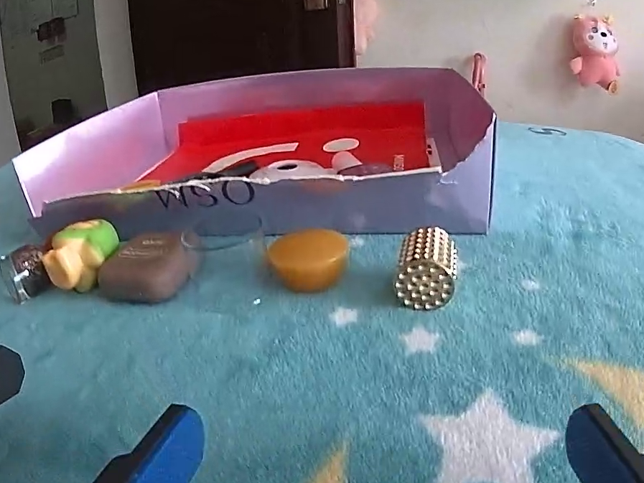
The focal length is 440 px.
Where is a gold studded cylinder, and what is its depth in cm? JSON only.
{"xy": [427, 269], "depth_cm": 17.3}
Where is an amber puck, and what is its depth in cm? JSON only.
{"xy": [307, 258], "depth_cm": 18.9}
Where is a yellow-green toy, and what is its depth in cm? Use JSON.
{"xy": [85, 251], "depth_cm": 18.8}
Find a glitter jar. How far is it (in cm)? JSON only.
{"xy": [24, 276], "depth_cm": 18.6}
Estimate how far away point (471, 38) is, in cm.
113.9
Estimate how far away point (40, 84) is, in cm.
308.3
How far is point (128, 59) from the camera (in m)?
1.201
